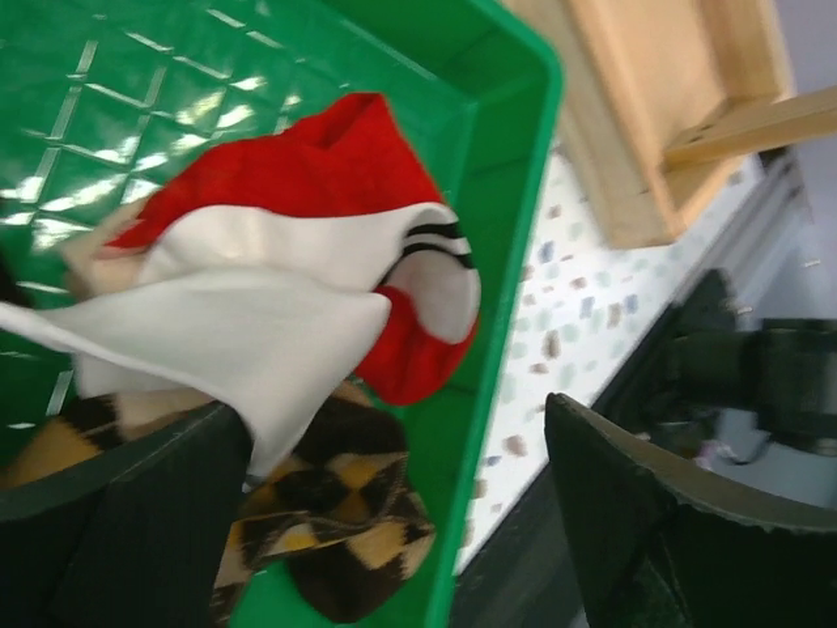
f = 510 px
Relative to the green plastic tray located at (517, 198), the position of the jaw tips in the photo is lower.
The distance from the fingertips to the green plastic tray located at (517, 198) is 15.3 cm.
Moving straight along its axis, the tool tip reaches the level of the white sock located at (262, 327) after 2.6 cm.
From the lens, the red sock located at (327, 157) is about 23.6 cm away.
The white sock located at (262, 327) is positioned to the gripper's left.
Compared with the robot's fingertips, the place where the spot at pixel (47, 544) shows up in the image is lower.
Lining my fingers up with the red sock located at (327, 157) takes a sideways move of 3.7 cm to the left.
